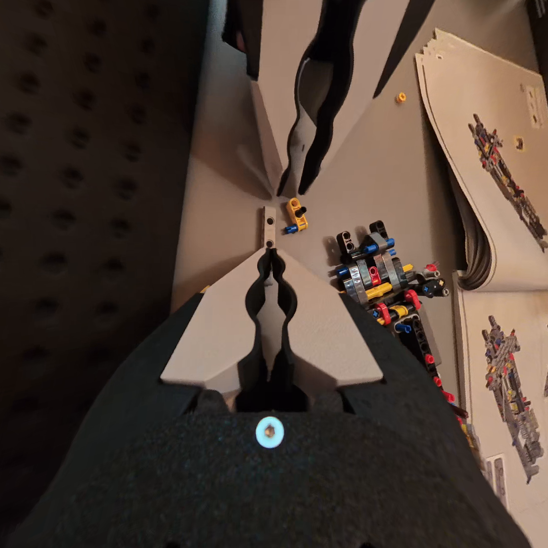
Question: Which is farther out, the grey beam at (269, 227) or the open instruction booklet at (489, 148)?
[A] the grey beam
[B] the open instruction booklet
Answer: B

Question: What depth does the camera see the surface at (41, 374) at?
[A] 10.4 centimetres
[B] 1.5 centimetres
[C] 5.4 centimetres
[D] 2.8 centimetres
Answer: A

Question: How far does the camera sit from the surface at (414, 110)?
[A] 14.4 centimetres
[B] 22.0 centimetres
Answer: B

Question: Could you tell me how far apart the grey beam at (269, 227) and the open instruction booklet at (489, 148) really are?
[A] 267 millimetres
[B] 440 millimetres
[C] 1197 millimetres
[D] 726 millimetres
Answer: A

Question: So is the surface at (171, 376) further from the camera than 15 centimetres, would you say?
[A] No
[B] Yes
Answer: A

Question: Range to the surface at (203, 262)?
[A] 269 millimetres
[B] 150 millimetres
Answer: B

